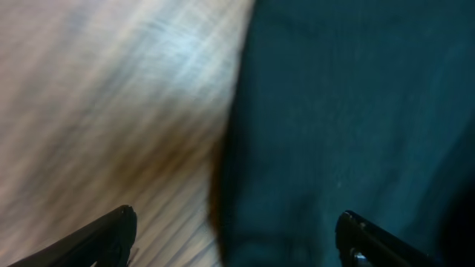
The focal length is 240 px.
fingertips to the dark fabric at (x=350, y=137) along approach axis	5.5 cm.
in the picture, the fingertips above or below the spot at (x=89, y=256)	Above.
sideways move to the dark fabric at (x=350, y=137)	6.7 cm right.
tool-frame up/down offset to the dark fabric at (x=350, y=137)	0.8 cm up.
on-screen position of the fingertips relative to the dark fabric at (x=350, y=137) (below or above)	Below.
